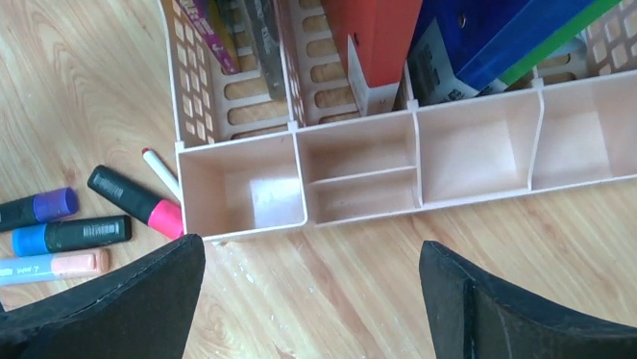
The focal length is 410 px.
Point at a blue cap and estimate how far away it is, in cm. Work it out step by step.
Position in the image: (29, 243)
Endpoints: (11, 242), (44, 239)
Size in pixels = sqrt((44 - 11)**2 + (242 - 239)**2) = 33 px
Physical size ~ 3.0 cm
Depth = focal length * physical size / size in pixels = 410 * 3.0 / 33 = 37.3 cm
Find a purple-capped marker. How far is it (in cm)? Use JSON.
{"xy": [40, 208], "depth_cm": 36.7}
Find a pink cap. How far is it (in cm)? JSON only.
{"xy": [164, 221], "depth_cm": 35.2}
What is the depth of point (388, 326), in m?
0.340
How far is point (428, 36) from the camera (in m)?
0.279
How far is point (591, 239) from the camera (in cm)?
33.1
